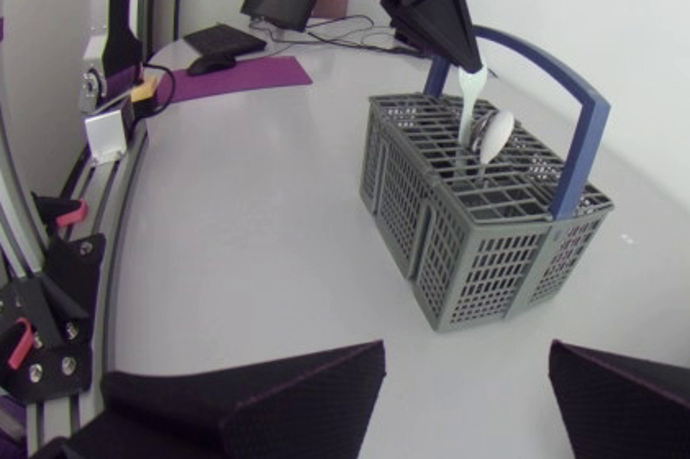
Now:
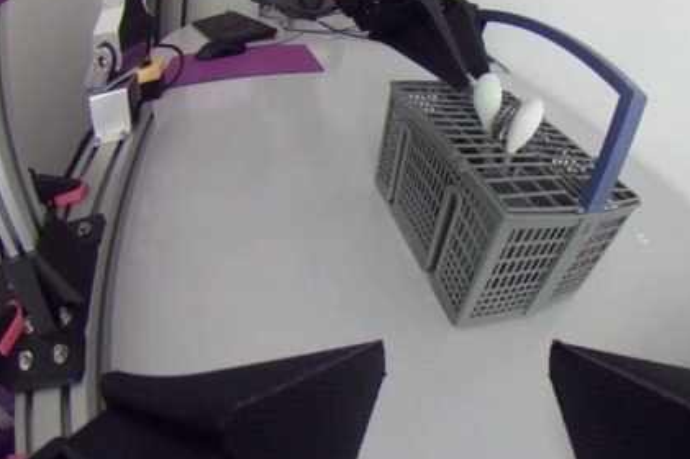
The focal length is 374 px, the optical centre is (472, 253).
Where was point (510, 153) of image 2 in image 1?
[483, 164]
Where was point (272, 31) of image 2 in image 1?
[262, 44]
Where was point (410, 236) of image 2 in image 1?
[393, 246]
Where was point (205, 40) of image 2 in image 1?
[196, 54]
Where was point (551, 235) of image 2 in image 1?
[522, 243]
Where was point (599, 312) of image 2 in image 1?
[580, 312]
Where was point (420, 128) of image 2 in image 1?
[397, 143]
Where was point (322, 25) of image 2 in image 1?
[310, 36]
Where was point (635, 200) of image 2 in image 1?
[608, 204]
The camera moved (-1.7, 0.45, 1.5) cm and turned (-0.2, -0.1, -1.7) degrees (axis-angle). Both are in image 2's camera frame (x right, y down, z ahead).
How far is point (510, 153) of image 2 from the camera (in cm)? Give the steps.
In image 1: (483, 164)
Lens distortion: small
With the camera's turn undone = (483, 164) rotated by (0.2, 0.1, 1.7) degrees = (486, 163)
Disparity in x = 486 - 510 = -24 px
Pixels from centre = 486 - 472 = 14 px
Depth = (focal length * move right - pixels from centre * move ahead) / disparity = (374 * (-1.7) - 14 * 1.5) / (-24) = (-635.8 - 21) / (-24) = -656.8 / (-24) = 27.4 cm
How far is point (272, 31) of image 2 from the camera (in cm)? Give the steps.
In image 1: (262, 44)
Lens distortion: too large to triangulate
Depth by eye ~ 74.8 cm
